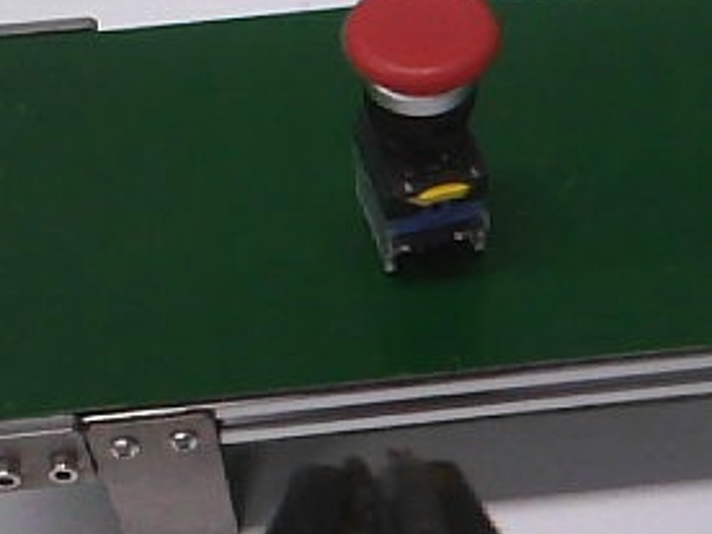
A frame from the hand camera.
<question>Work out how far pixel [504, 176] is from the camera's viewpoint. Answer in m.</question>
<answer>0.375m</answer>
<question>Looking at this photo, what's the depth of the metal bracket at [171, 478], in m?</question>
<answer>0.351m</answer>
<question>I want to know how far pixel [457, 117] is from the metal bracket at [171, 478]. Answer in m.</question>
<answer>0.127m</answer>
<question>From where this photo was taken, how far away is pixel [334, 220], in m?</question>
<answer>0.367m</answer>
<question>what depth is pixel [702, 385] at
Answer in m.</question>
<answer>0.343m</answer>
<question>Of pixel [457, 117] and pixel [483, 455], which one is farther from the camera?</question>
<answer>pixel [483, 455]</answer>
